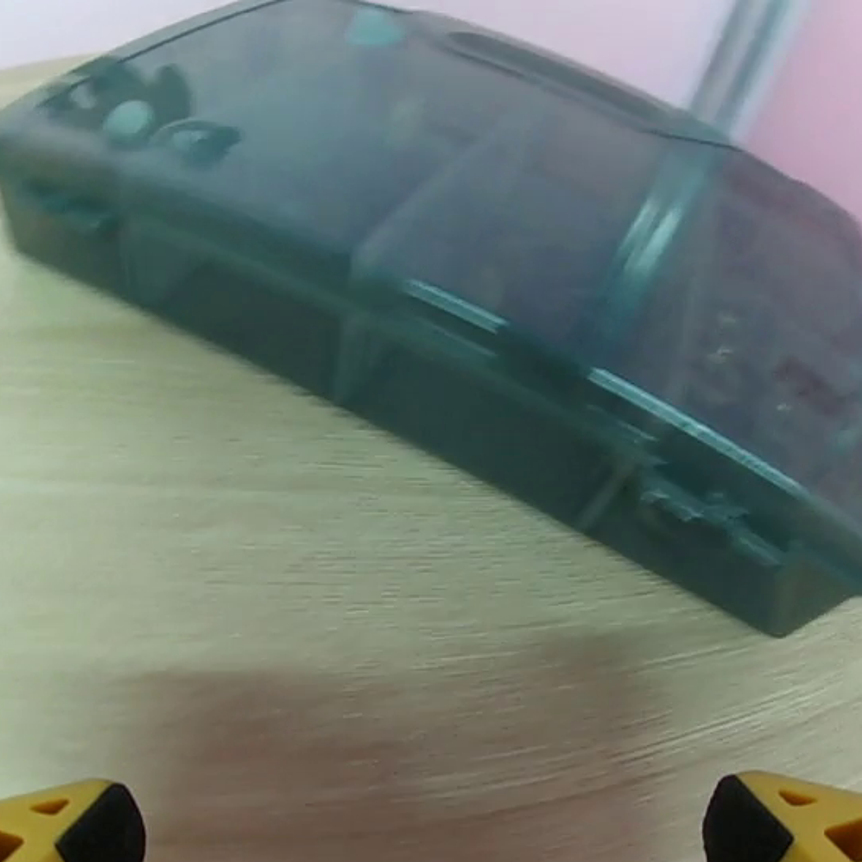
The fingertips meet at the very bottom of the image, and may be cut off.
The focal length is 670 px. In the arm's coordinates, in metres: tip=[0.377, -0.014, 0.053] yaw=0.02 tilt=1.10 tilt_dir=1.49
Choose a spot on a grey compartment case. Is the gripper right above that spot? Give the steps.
Grey compartment case: pixel (472, 318)
Going straight down, the gripper lands at: (387, 851)
Gap right in the image: about 0.007 m
Gap up in the image: about 0.095 m
Image right, in the arm's axes = (cos(yaw), sin(yaw)) = (cos(0.02), sin(0.02)) = (1.000, 0.020)
Image up, in the arm's axes = (-sin(yaw), cos(yaw)) = (-0.020, 1.000)
Move = gap right * image right + gap up * image up = 0.007 * (1.000, 0.020) + 0.095 * (-0.020, 1.000) = (0.005, 0.095) m
Goal = tip + move = (0.377, -0.014) + (0.005, 0.095) = (0.382, 0.081) m
Distance to move = sqrt(0.005^2 + 0.095^2) = 0.095 m
Lined up (within 0.02 m)? 0.095 >= 0.02, so no
